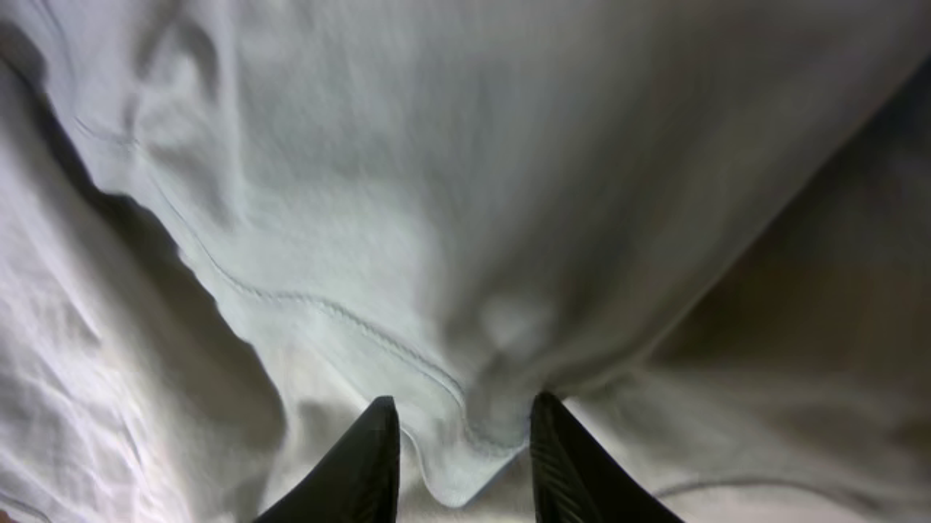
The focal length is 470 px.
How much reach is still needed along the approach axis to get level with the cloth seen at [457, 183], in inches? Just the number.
0.7
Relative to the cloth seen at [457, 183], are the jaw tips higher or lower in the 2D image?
lower
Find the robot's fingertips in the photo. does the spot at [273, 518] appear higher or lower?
lower
